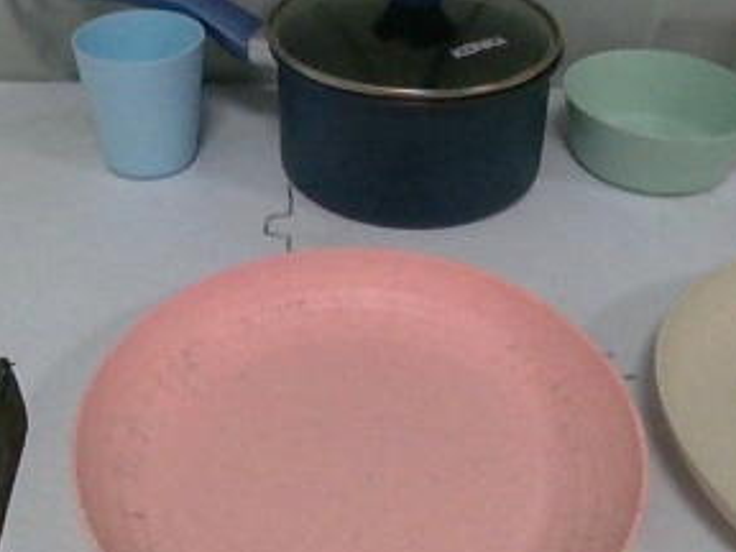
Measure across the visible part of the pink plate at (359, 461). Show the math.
Physical size ≈ 21.9 cm
Opposite edges: (77, 472), (645, 472)
Size in pixels = 645 − 77 = 568 px
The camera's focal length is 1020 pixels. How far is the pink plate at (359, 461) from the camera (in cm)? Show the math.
Distance = focal length × physical size ÷ size in pixels = 1020 × 21.9 ÷ 568 = 39.3 cm
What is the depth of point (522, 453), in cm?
43.5
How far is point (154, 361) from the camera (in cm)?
46.0
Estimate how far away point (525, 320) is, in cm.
47.8
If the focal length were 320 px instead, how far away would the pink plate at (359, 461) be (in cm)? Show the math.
Distance = focal length × physical size ÷ size in pixels = 320 × 21.9 ÷ 568 = 12.3 cm
